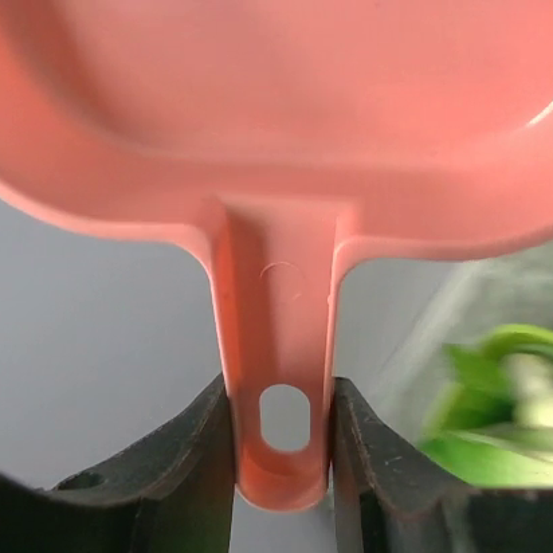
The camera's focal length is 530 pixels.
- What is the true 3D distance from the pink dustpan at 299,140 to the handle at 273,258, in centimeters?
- About 2.5 cm, straight-line.
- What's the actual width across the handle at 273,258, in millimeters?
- Probably around 25 mm.
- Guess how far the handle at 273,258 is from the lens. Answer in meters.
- It's about 0.106 m away.
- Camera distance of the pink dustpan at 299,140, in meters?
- Approximately 0.107 m.
